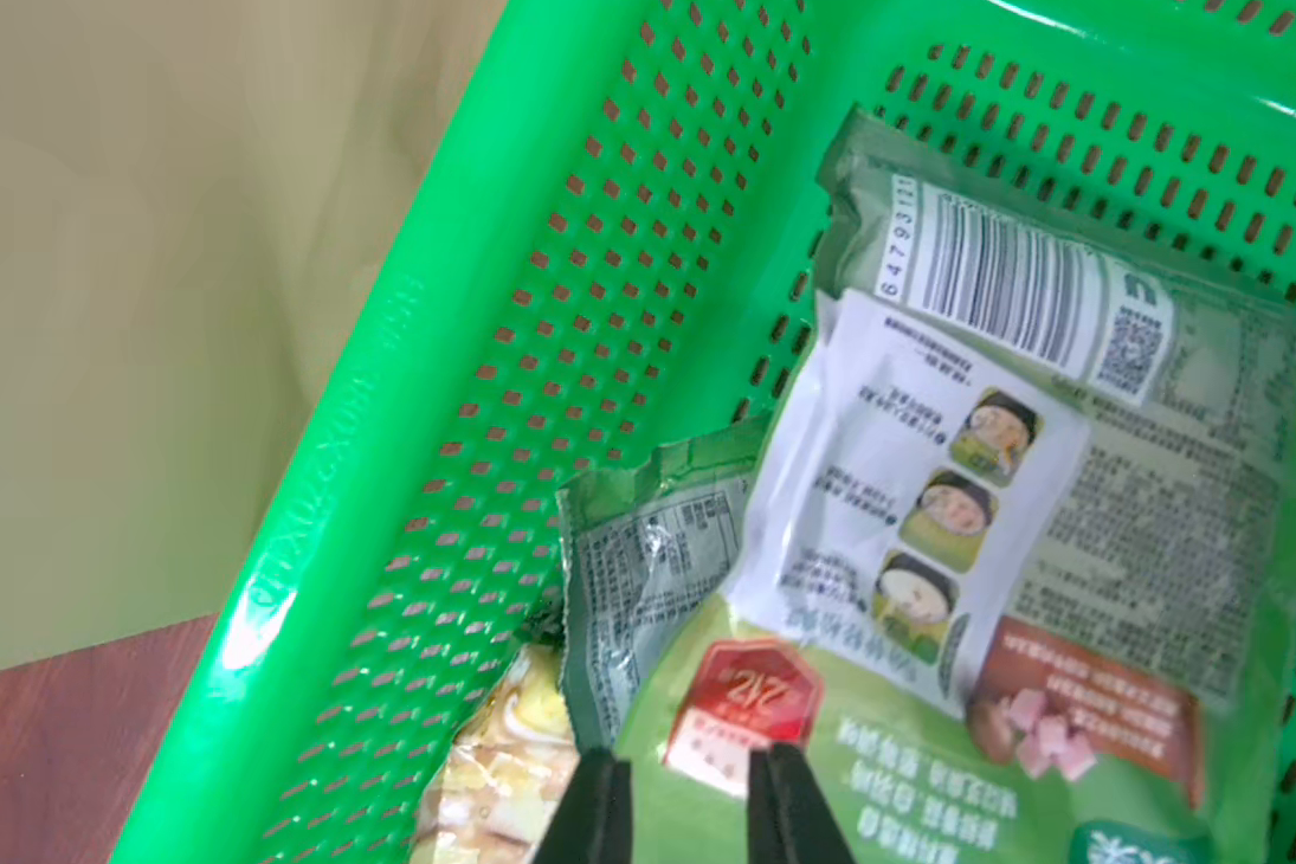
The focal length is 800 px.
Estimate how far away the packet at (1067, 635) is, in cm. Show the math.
True span ≈ 10.6 cm
Opposite edges: (746, 521), (1280, 711)
Span in the image = √((1280 − 746)² + (711 − 521)²) = 567 px
Depth = focal length × true span / span in the image = 800 × 10.6 / 567 = 15.0 cm
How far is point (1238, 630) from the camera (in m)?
0.152
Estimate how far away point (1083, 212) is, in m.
0.193
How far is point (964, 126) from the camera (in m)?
0.199
